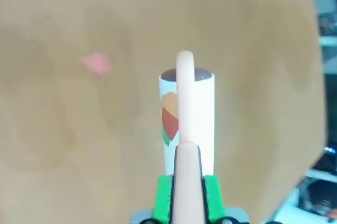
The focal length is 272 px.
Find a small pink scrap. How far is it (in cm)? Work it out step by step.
Position in the image: (97, 65)
Endpoints: (92, 54), (100, 74)
Size in pixels = √((100 - 92)² + (74 - 54)²) = 22 px
Physical size ≈ 2.4 cm
Depth = focal length × physical size / size in pixels = 272 × 2.4 / 22 = 29.7 cm
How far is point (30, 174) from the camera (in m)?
0.24
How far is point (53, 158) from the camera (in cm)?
26.1
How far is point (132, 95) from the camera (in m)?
0.32
